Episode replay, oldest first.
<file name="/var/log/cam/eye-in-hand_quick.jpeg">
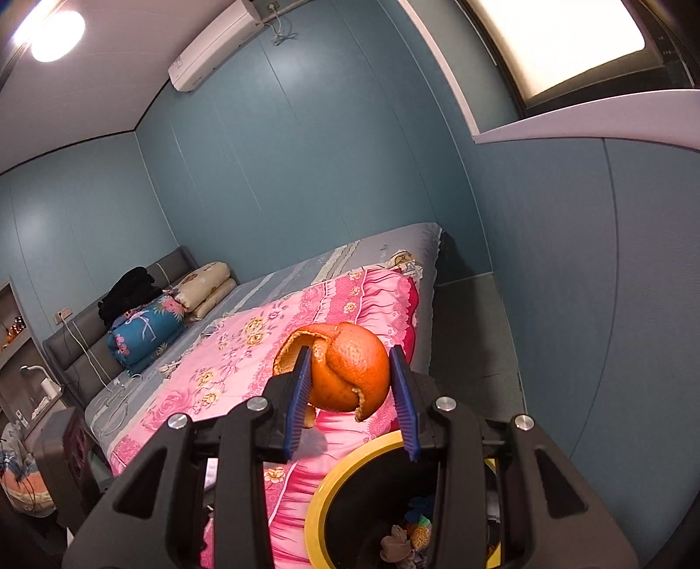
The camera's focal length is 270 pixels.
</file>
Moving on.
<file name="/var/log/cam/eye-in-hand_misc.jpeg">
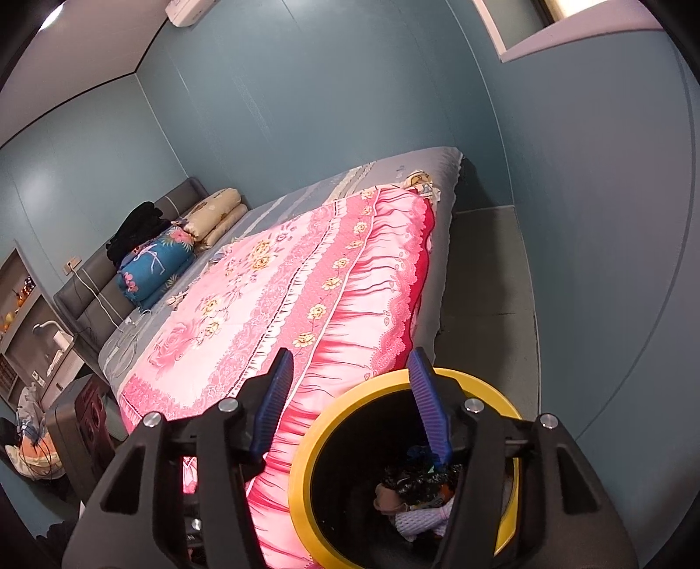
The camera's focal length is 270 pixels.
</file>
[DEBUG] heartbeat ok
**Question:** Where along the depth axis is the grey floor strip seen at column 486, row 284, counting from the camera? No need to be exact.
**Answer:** About 1.1 metres.

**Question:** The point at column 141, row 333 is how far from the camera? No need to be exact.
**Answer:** About 1.2 metres.

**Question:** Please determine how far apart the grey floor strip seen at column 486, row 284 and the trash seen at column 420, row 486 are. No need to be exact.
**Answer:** About 0.9 metres.

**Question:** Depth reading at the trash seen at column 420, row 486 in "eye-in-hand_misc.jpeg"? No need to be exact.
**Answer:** About 0.3 metres.

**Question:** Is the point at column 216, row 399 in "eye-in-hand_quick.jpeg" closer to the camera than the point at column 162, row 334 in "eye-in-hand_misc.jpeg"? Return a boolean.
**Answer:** True

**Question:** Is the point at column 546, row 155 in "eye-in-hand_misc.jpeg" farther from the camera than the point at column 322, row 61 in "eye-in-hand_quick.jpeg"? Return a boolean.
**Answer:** False

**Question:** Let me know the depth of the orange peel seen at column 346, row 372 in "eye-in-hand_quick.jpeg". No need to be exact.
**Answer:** About 0.1 metres.

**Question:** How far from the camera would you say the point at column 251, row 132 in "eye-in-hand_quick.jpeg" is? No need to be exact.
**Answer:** About 1.7 metres.

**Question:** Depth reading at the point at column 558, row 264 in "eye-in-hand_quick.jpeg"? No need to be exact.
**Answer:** About 0.3 metres.

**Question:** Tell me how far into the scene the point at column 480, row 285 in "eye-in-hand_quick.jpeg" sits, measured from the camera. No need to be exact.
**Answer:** About 1.6 metres.

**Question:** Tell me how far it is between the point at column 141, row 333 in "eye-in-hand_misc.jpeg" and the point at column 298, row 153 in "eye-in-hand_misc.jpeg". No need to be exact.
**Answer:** About 1.6 metres.

